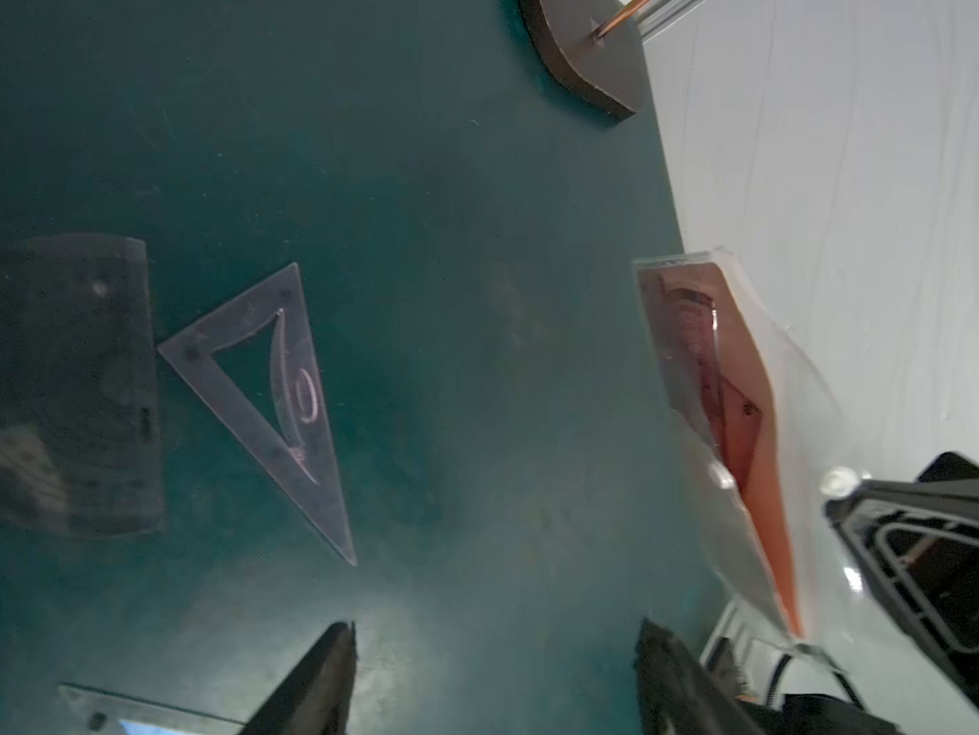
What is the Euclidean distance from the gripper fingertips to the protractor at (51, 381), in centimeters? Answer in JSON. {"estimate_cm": 15.8}
